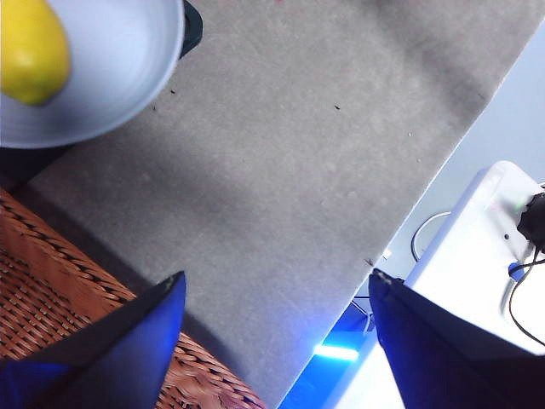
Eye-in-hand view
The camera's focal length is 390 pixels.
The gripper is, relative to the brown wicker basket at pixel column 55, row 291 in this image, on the right.
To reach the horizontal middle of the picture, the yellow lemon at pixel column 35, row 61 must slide right.
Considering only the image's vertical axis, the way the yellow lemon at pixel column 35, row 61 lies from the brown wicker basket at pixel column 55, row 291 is up.
